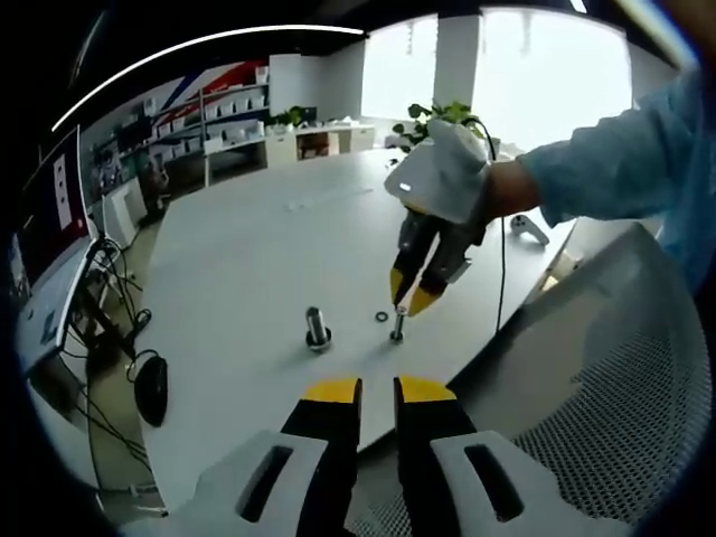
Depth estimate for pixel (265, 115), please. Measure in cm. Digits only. 378
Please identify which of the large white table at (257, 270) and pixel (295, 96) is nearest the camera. large white table at (257, 270)
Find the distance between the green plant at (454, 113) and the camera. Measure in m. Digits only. 0.83
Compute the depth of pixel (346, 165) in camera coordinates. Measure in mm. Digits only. 1036
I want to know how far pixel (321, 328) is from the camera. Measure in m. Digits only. 0.28
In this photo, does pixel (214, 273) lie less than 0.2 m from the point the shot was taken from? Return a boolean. False
